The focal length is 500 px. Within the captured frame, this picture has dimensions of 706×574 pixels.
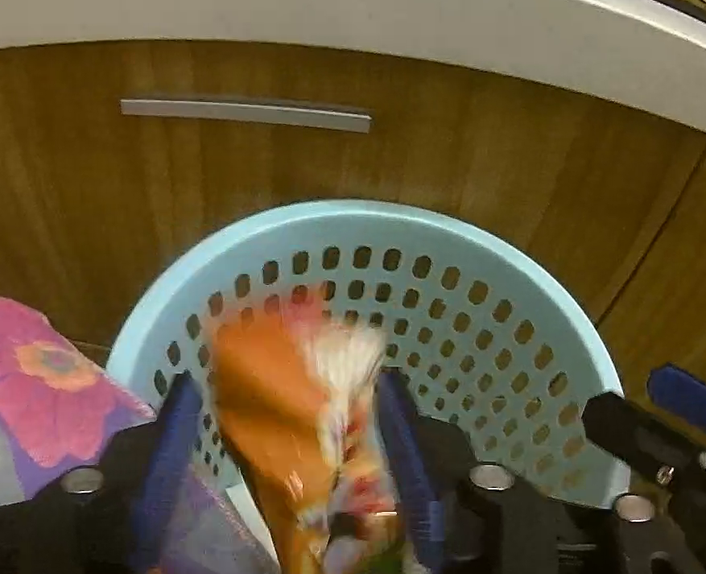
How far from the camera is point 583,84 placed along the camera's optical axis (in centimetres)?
22.4

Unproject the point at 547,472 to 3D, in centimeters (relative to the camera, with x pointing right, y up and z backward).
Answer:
(12.3, -11.6, -27.8)

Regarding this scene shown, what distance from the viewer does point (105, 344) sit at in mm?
467

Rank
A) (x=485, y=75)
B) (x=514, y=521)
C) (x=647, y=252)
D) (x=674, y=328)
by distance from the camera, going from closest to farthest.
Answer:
(x=514, y=521) → (x=485, y=75) → (x=647, y=252) → (x=674, y=328)

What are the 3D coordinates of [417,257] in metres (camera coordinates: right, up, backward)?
(0.043, 0.019, -0.325)

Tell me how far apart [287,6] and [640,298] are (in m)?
0.352

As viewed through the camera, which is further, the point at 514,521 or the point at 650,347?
the point at 650,347

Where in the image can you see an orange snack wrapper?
(303, 438)

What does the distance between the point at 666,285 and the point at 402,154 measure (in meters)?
0.259

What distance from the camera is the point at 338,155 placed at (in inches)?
11.43

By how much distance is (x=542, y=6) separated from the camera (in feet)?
0.640

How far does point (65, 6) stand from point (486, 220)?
28.9 cm

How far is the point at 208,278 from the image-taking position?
27.2cm

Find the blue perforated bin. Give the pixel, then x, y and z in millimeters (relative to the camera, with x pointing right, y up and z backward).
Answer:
(490, 308), at (92, -15, -322)

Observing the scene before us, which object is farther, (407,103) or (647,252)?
(647,252)

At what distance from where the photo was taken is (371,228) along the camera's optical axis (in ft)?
1.028

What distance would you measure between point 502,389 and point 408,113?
0.197 meters

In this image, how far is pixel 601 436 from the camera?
14.3cm

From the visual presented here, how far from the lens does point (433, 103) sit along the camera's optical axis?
0.259m
